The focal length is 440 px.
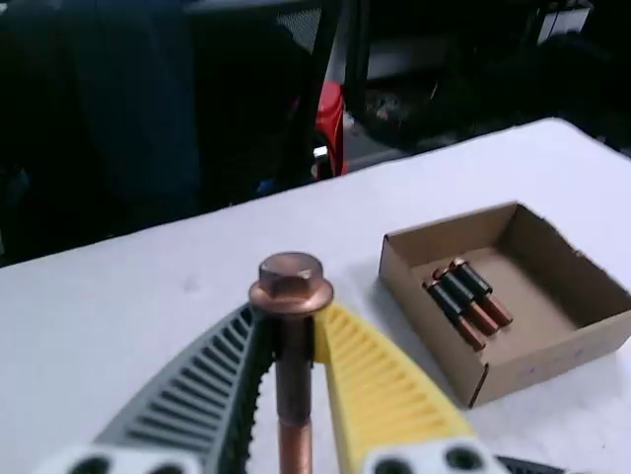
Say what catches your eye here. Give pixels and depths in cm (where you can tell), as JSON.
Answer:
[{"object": "copper bolt", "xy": [287, 326], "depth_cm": 11.5}, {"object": "box", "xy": [582, 326]}]

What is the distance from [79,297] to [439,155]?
474mm

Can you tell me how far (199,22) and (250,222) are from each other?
233 mm

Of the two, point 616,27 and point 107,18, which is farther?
point 616,27

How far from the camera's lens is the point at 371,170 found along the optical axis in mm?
588

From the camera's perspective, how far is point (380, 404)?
0.300 feet

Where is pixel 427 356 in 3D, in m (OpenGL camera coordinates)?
(0.089, -0.096, -0.360)

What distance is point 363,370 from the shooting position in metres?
0.100

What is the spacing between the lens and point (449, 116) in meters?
1.886

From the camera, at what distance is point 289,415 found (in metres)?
0.132

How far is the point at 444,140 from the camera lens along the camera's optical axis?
1865 mm

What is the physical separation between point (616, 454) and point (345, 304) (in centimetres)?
22.3

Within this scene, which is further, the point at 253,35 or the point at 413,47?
the point at 413,47

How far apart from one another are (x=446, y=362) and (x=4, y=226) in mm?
695

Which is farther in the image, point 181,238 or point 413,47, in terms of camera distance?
point 413,47

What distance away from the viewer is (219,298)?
16.05 inches

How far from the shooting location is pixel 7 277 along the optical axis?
0.428 metres

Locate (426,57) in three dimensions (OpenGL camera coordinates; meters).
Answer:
(0.538, 0.885, -2.199)
